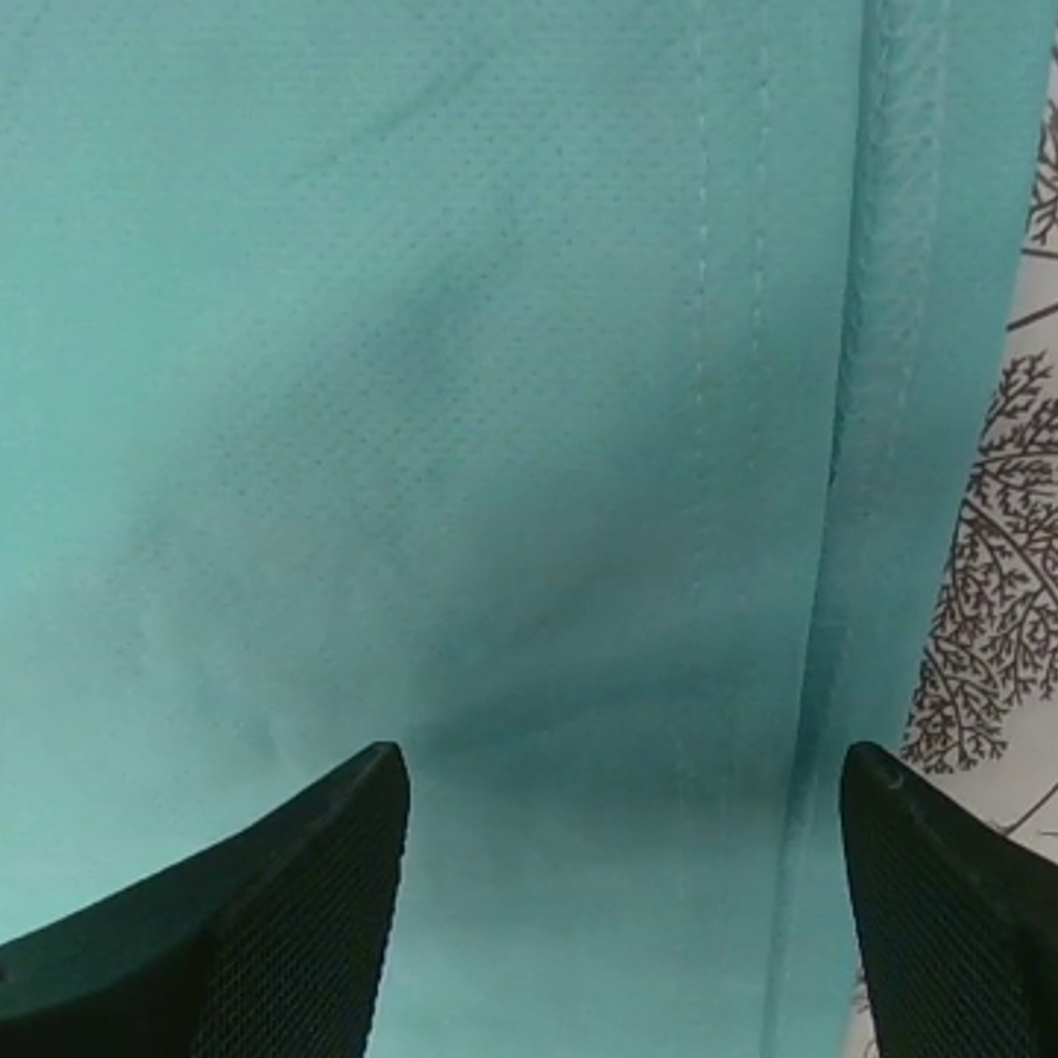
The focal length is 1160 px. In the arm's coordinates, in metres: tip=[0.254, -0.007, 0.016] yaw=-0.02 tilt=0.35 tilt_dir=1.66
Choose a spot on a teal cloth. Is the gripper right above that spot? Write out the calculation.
Teal cloth: at (268, 338)
Where the gripper would land: (623, 741)
Error right in the picture ≈ -0.039 m
Error up in the picture ≈ 0.055 m
Picture right, in the arm's axes = (cos(yaw), sin(yaw)) = (cos(-0.02), sin(-0.02)) = (1.000, -0.020)
Picture up, in the arm's axes = (-sin(yaw), cos(yaw)) = (0.020, 1.000)
Move = error right * picture right + error up * picture up = -0.039 * (1.000, -0.020) + 0.055 * (0.020, 1.000) = (-0.038, 0.056) m
New position = tip + move = (0.254, -0.007) + (-0.038, 0.056) = (0.216, 0.049) m
Distance to move = sqrt((-0.038)^2 + 0.056^2) = 0.068 m
Lined up (within 0.02 m)? 0.068 >= 0.02, so no
